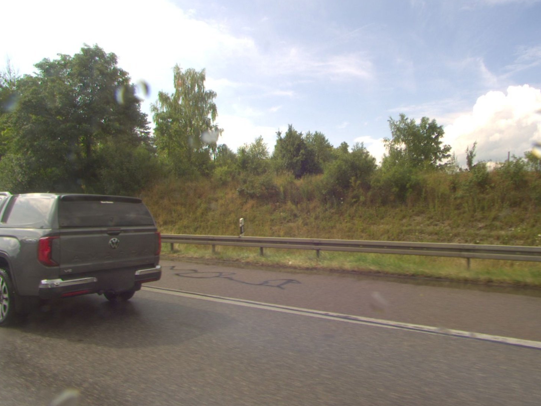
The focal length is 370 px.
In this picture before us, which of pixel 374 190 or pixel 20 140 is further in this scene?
pixel 20 140

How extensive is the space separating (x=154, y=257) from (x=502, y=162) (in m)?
15.0

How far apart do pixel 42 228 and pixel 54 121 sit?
1034 inches

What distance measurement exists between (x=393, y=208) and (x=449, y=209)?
242 centimetres

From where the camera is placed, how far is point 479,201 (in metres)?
15.0

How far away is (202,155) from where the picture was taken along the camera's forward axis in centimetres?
5007

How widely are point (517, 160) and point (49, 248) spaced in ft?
55.5

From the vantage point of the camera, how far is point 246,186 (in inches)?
911

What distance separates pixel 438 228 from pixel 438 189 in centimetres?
231

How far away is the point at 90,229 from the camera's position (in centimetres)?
511

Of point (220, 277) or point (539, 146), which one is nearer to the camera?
point (220, 277)

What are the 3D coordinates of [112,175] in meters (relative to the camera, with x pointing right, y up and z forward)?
(-10.24, 1.75, 25.20)

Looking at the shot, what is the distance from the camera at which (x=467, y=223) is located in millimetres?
14252

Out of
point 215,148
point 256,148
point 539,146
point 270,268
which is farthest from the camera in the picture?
point 215,148

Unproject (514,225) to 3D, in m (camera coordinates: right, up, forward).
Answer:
(9.20, -0.82, 13.29)

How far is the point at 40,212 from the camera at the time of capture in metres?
5.13

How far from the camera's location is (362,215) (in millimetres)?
16941

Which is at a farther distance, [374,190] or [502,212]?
[374,190]

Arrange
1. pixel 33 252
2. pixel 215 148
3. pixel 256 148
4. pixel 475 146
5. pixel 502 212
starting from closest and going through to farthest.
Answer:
pixel 33 252
pixel 502 212
pixel 475 146
pixel 256 148
pixel 215 148

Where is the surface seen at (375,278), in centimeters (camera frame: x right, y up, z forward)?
(258, -179, 883)

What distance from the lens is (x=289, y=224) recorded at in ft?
59.8

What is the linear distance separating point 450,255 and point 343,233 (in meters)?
7.87

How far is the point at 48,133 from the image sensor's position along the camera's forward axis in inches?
1021
